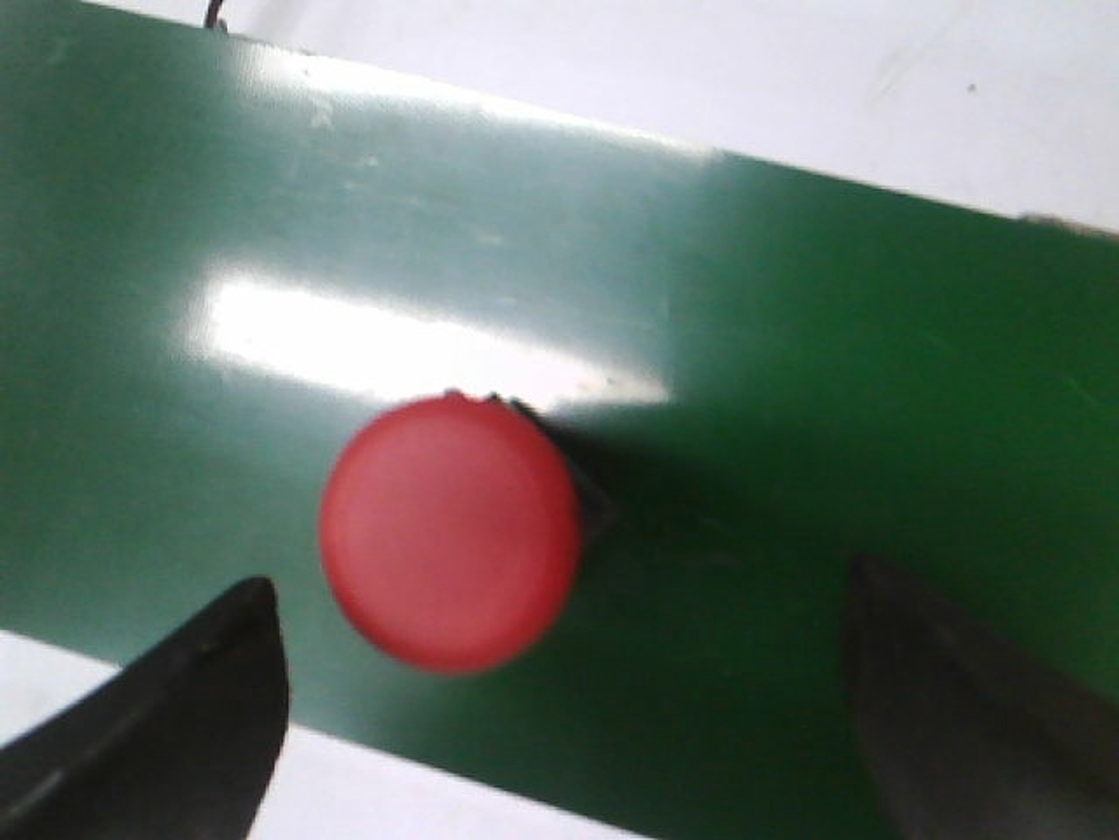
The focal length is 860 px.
the red button how wide
Reply in plain English.
=> 38 millimeters wide.
